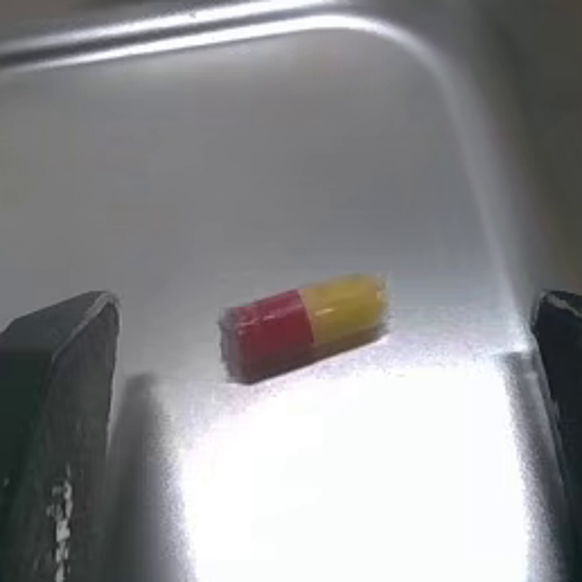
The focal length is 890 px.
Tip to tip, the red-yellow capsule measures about 1 inch.
